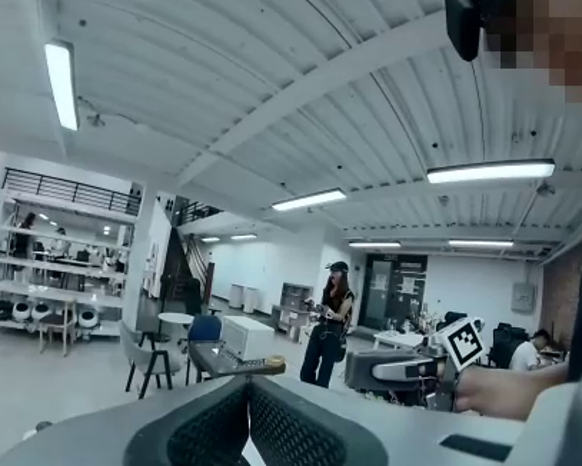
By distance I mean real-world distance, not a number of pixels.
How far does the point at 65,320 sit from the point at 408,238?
644.8 cm

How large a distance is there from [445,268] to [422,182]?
125.67 inches

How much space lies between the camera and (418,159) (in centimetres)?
264.3

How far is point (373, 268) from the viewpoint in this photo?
5.714 meters

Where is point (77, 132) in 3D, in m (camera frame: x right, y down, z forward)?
(-2.884, -1.629, 2.098)

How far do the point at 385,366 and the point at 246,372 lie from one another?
131.8cm

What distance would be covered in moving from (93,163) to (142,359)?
132.17 inches

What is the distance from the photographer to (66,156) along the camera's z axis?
2.304 m

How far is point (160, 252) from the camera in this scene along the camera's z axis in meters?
5.369

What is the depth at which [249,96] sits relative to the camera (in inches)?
78.01

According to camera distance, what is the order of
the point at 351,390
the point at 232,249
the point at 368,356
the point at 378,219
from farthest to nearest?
the point at 232,249, the point at 378,219, the point at 351,390, the point at 368,356

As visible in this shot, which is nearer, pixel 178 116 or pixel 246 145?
pixel 178 116

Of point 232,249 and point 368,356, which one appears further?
point 232,249

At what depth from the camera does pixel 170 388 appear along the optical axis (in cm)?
129.1

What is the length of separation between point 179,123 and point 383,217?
13.944ft

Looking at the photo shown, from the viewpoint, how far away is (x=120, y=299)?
2693mm

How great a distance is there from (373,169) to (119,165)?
4025 millimetres

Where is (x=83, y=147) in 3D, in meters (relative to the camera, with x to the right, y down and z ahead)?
(-3.232, -1.585, 2.496)

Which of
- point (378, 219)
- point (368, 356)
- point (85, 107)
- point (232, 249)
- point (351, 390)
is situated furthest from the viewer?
point (232, 249)

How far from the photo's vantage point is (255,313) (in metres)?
5.120

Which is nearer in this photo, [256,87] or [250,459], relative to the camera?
[250,459]

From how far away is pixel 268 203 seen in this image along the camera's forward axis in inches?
191.75

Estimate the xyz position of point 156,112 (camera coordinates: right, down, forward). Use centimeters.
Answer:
(-144.4, -145.8, 207.0)
